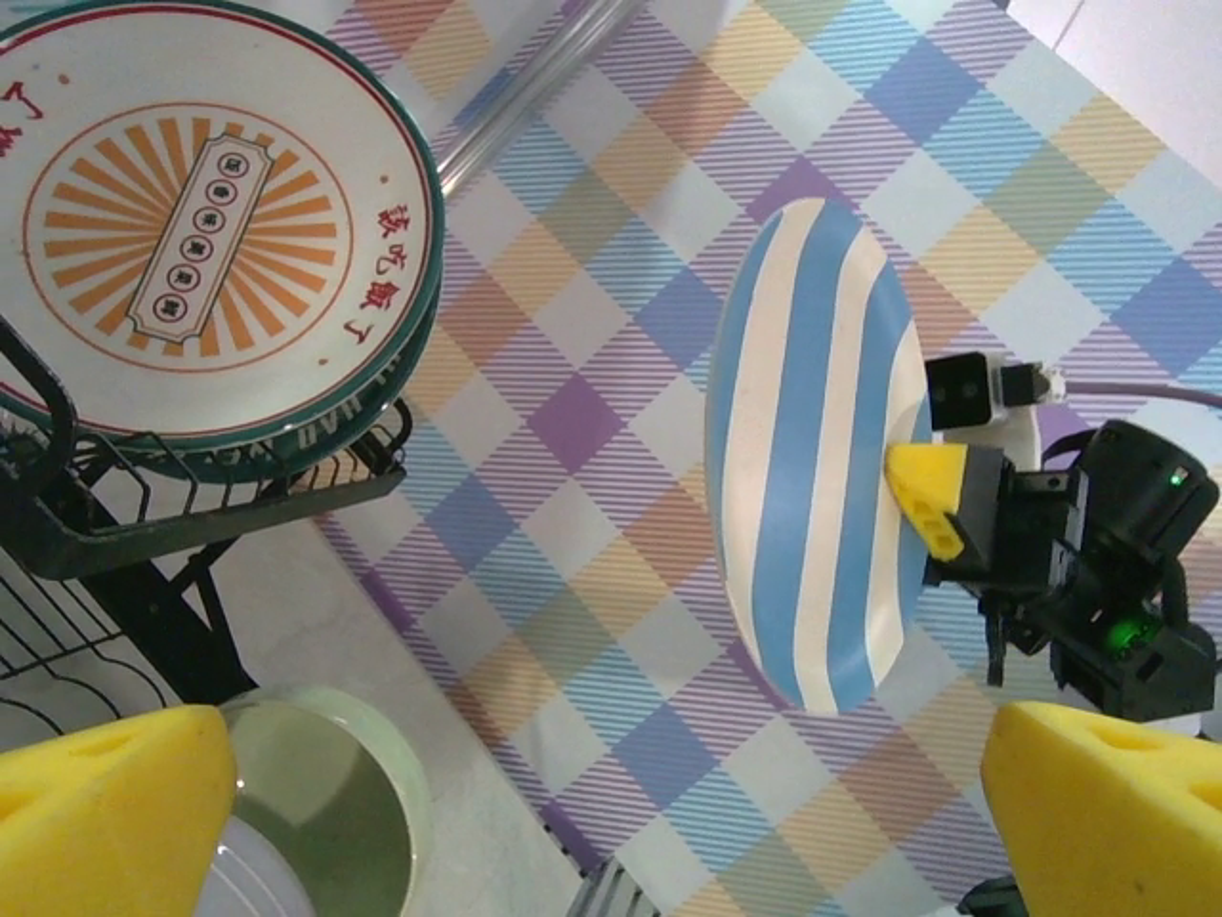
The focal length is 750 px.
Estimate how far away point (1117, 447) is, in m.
0.41
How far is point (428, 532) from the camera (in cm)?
92.0
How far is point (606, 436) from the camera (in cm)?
87.8
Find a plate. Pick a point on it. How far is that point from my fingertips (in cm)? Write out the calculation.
Where the fingertips would meet: pixel (606, 745), depth ≈ 9.3 cm
Plate: pixel (821, 558), depth ≈ 29.4 cm
Ahead = object depth - fingertip depth = 29.4 - 9.3 = 20.1 cm
Right of the fingertips ≈ 8.6 cm
Down from the fingertips ≈ 0.3 cm
Straight-line distance = sqrt(ahead^2 + right^2 + down^2) = sqrt(20.1^2 + 8.6^2 + 0.3^2) = 21.9 cm
